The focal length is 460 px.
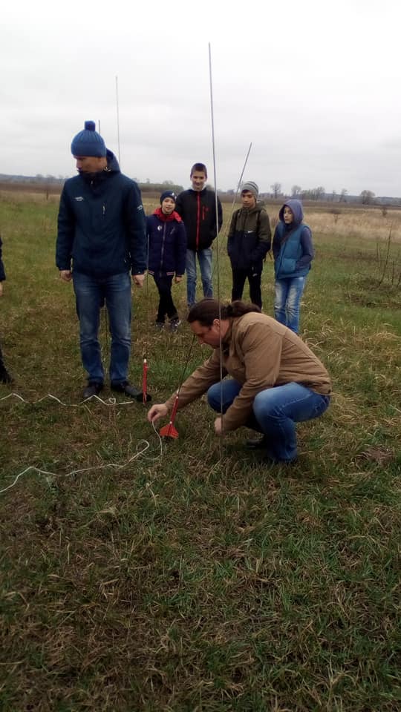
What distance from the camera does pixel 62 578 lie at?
7.35 feet

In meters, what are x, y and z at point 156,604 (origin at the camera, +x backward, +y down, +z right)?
(-2.15, 1.16, -0.21)

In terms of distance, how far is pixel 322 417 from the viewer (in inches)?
156

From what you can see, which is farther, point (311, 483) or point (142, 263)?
point (142, 263)

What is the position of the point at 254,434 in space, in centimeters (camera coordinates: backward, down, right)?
(-361, 62, 42)

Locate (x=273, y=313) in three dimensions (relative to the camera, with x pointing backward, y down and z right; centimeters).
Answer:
(-719, -67, 114)

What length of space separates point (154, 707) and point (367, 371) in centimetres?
393

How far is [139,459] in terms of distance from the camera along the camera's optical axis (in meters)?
3.18

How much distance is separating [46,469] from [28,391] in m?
1.31

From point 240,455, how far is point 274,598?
1.13 m

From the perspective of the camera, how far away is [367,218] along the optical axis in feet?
109

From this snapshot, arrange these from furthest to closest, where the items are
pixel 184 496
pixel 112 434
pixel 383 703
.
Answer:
pixel 112 434 → pixel 184 496 → pixel 383 703

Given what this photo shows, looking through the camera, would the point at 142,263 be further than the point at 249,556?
Yes

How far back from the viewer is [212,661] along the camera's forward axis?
6.31 feet

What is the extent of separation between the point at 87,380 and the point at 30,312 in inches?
108

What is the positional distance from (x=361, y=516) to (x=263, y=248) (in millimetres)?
3744

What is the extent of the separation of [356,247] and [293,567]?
18.7 m

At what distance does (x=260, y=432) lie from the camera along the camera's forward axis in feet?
11.7

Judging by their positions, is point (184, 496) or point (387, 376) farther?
point (387, 376)

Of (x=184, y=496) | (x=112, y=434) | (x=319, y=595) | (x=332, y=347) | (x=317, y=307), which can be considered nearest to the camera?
(x=319, y=595)

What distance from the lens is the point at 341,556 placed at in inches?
97.5

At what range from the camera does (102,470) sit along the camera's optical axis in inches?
120

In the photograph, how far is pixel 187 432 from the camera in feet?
11.5
